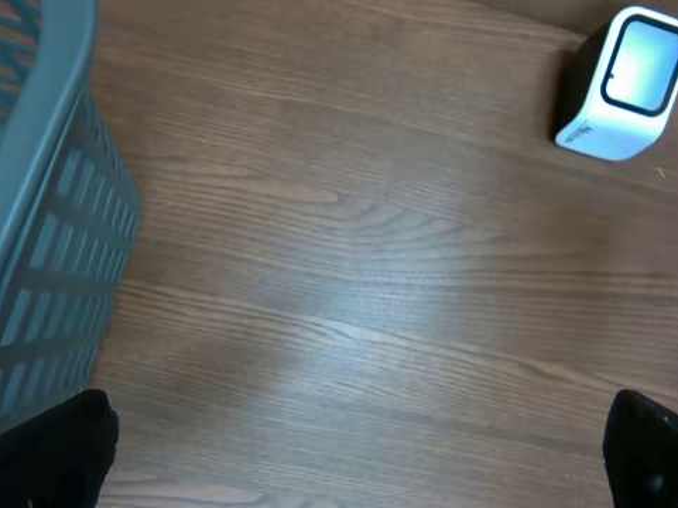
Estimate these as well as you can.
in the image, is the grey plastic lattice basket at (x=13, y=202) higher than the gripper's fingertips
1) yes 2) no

1

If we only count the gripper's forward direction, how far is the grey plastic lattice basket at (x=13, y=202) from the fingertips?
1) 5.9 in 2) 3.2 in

2

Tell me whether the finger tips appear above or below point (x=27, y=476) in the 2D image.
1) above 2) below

1

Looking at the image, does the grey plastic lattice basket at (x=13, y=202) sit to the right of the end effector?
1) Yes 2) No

2

